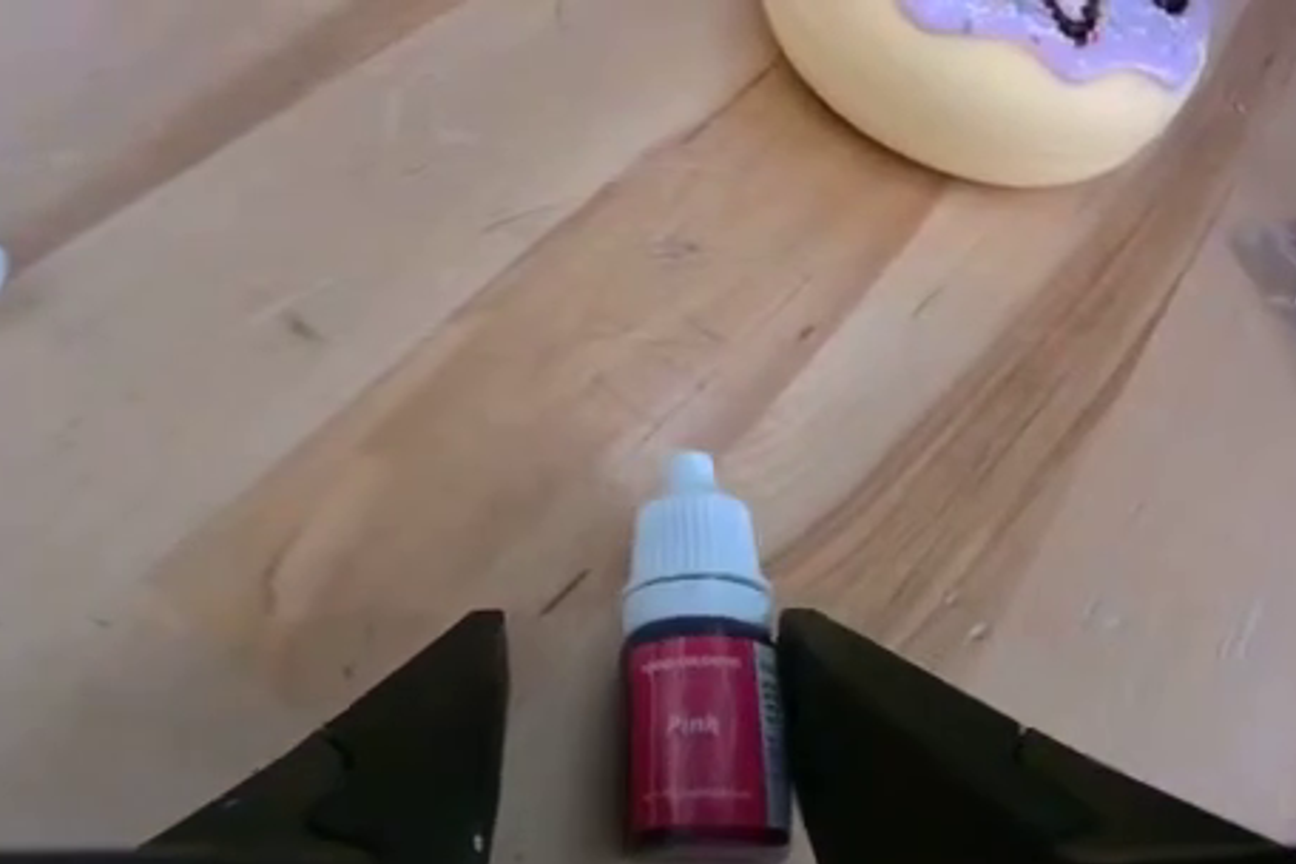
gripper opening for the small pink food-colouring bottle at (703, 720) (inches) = 0.7
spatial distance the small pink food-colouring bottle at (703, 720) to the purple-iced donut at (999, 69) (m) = 0.118
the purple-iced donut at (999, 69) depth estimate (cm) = 14.7
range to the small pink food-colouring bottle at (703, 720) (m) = 0.099
